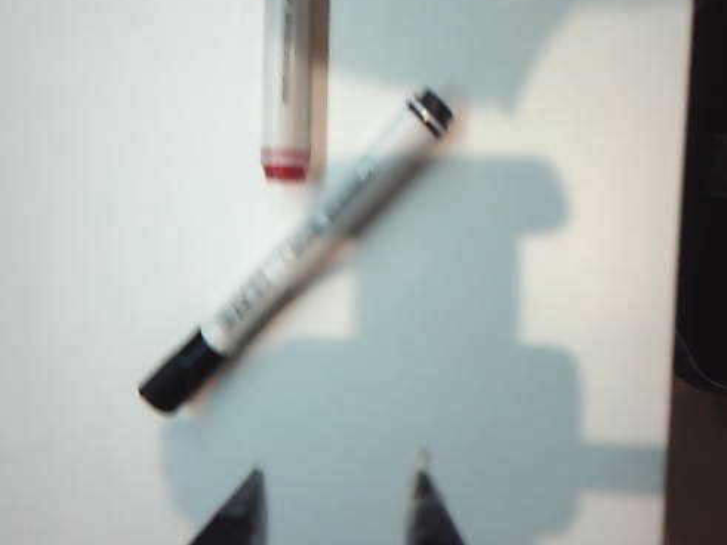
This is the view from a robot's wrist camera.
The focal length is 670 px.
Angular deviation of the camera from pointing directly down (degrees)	15
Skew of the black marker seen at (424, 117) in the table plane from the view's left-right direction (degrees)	46
